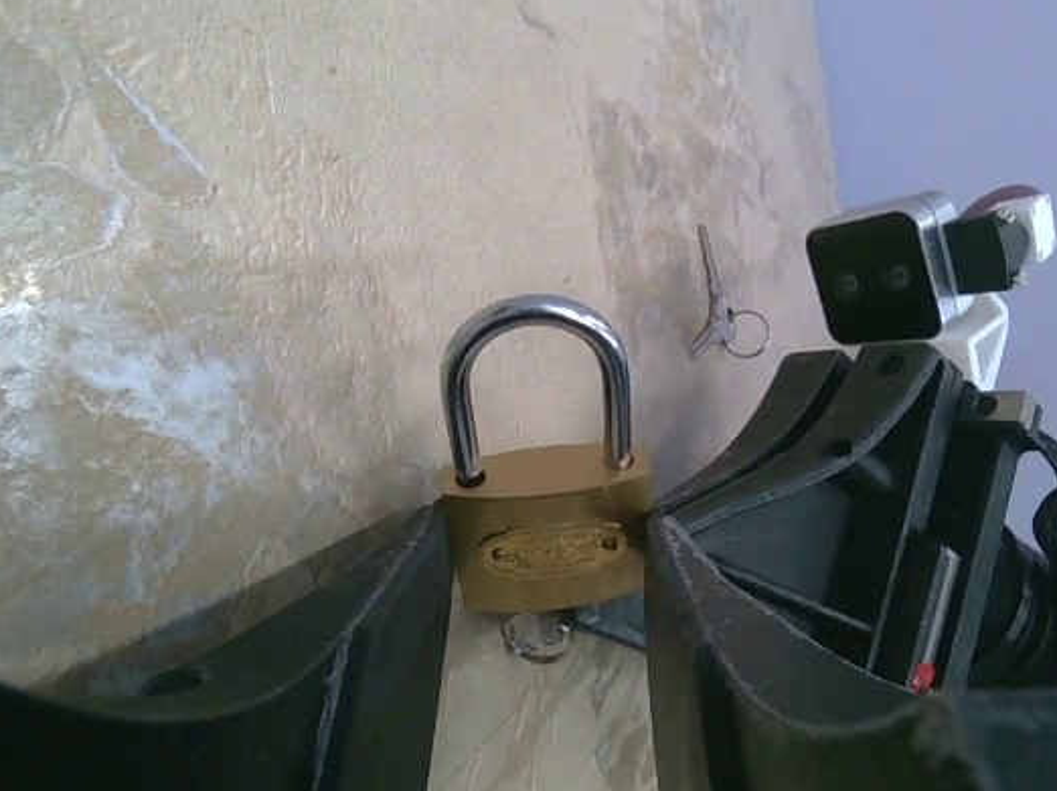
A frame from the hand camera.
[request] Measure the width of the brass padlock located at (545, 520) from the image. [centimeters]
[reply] 3.2 centimetres
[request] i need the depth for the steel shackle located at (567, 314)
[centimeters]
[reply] 12.5 centimetres
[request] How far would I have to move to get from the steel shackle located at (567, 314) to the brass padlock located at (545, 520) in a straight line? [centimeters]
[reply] 3.8 centimetres
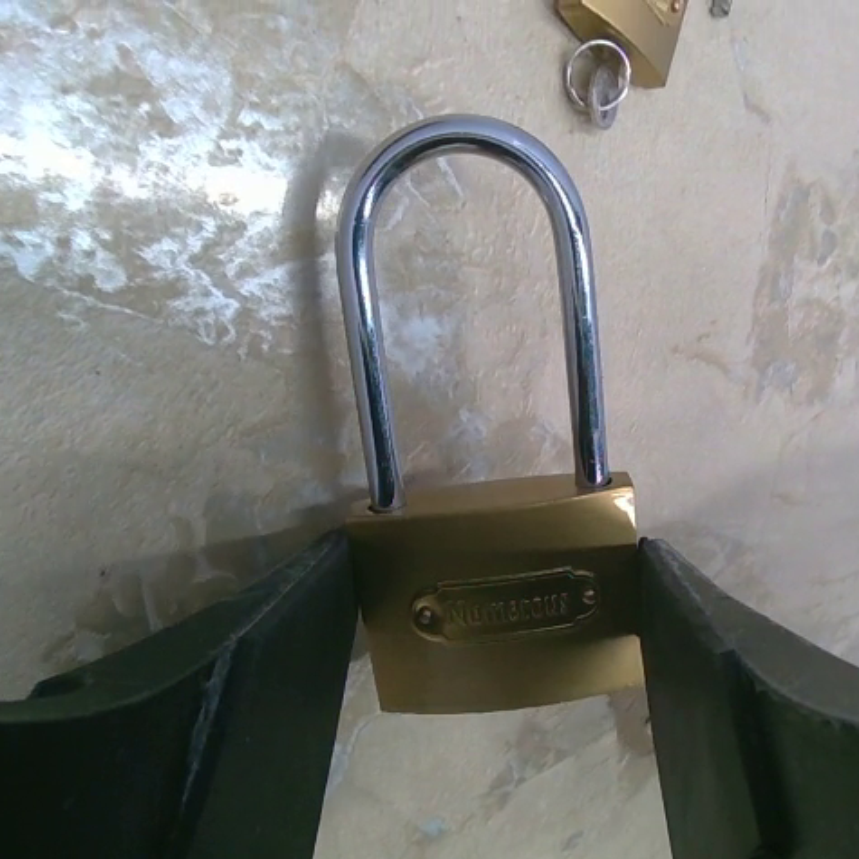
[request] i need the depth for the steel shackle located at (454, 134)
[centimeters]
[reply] 12.1 centimetres
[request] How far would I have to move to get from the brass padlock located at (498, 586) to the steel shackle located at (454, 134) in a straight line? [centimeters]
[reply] 8.3 centimetres
